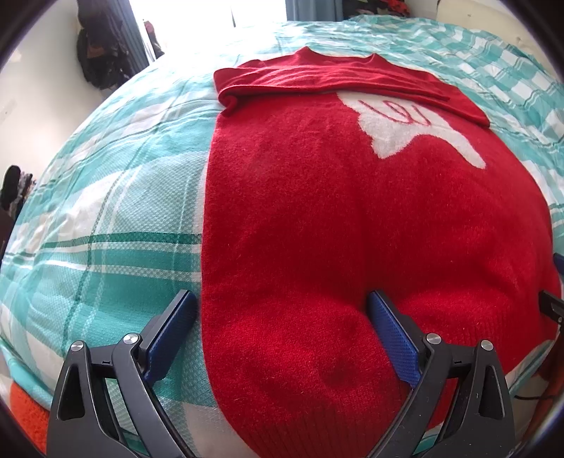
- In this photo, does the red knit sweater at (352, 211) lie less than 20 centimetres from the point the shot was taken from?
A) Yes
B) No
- A
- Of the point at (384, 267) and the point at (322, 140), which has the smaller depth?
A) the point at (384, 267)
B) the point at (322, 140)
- A
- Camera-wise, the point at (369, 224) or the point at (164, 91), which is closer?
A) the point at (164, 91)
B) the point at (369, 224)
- B
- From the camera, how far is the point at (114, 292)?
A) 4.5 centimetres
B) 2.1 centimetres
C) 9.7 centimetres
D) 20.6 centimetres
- C
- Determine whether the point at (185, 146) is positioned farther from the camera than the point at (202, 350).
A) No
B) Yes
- B
